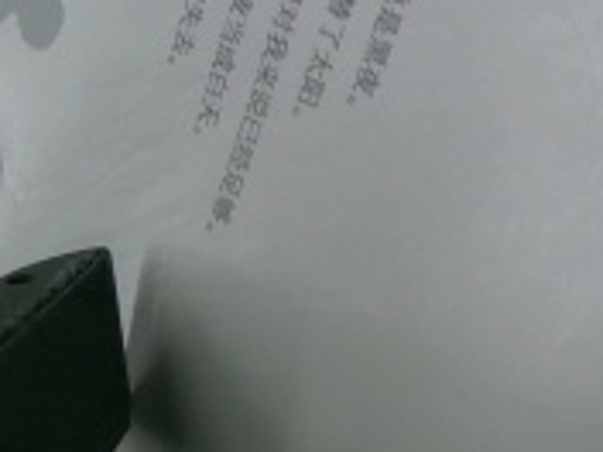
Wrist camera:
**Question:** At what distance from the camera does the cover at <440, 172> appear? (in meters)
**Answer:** About 0.075 m.

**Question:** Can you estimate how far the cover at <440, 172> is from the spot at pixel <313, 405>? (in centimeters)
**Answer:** Close to 2.8 cm.

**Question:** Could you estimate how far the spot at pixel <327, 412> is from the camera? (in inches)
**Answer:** Depth: 3.1 in.

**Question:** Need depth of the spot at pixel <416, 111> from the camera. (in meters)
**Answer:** About 0.076 m.

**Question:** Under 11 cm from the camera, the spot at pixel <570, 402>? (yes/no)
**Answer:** Yes

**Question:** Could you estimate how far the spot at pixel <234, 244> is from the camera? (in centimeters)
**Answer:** I'd say 8.5 cm.

